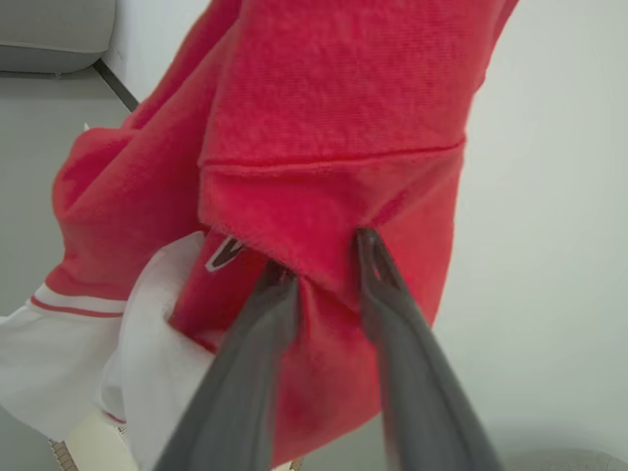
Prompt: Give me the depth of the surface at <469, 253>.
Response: 0.524 m.

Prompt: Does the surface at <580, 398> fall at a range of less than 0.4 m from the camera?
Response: No.

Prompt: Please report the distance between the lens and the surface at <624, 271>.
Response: 0.417 m.

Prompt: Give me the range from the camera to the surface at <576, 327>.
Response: 0.458 m.

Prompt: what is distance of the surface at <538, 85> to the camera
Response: 0.431 m.

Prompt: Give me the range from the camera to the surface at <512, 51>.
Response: 0.439 m.

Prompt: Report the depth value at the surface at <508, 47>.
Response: 0.439 m.

